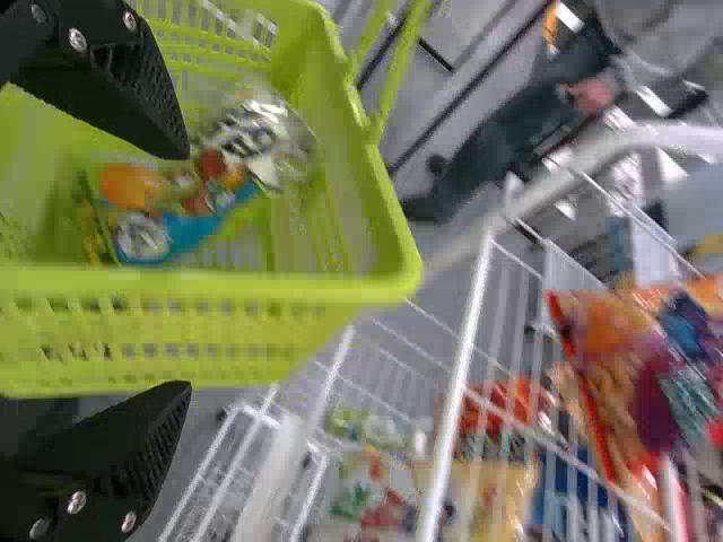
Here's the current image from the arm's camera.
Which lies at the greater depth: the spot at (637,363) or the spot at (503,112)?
The spot at (503,112).
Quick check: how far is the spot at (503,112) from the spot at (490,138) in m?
About 0.10 m.
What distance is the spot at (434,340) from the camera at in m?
About 1.80 m.
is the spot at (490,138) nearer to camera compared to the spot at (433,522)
Nope.
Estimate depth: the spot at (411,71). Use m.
About 2.48 m.
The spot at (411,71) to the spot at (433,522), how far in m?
About 2.56 m.
